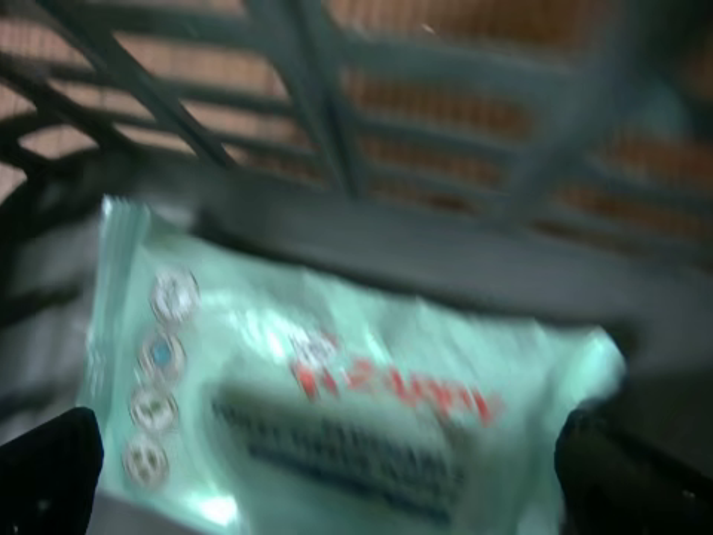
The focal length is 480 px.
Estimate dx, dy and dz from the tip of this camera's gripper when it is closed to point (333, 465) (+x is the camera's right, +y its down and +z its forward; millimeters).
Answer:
(2, 12, 16)

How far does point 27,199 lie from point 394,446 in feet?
0.422

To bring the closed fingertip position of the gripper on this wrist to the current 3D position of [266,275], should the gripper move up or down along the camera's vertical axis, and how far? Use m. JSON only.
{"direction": "up", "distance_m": 0.032}

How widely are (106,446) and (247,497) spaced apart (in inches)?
1.73

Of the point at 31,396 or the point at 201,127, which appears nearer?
the point at 201,127

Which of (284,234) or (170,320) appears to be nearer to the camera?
(170,320)

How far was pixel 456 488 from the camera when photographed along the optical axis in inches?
4.21

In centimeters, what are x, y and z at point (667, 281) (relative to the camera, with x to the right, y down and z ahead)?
(7.7, 0.4, 12.5)

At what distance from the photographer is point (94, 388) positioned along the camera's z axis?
5.11 inches

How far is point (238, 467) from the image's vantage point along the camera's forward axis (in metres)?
0.117

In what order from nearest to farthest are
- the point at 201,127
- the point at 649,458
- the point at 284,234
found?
the point at 649,458 → the point at 201,127 → the point at 284,234

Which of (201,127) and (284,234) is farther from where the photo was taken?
(284,234)

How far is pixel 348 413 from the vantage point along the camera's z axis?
109 millimetres

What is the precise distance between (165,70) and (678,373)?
0.137 m

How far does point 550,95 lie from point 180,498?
123mm

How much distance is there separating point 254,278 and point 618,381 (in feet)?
0.318

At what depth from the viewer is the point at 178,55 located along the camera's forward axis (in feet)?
0.230

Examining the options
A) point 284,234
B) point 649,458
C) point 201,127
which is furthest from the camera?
point 284,234

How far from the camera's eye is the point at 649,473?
0.074 metres

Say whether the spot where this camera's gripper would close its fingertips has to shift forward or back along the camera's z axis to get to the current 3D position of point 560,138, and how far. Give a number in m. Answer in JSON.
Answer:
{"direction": "back", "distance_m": 0.028}

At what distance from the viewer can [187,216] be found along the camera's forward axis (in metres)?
0.144

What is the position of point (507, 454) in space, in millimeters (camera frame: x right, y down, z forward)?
(32, 40, 105)

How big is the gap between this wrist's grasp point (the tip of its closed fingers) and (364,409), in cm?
1.6

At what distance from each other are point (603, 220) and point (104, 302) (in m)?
0.122

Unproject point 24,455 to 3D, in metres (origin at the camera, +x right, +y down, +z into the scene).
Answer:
(-0.053, 0.030, 0.072)

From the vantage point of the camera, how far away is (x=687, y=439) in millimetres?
126

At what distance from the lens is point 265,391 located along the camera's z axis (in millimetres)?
113
